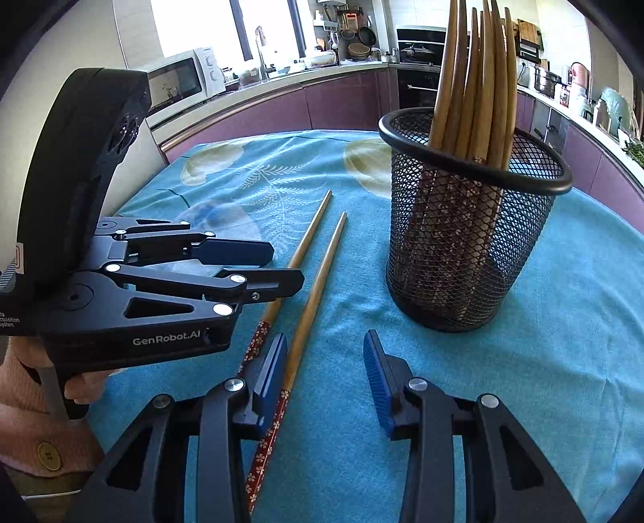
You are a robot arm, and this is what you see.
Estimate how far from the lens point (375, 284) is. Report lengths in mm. 151mm
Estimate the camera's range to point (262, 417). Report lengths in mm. 68mm
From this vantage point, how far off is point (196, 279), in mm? 95mm
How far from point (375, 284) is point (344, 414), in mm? 79mm
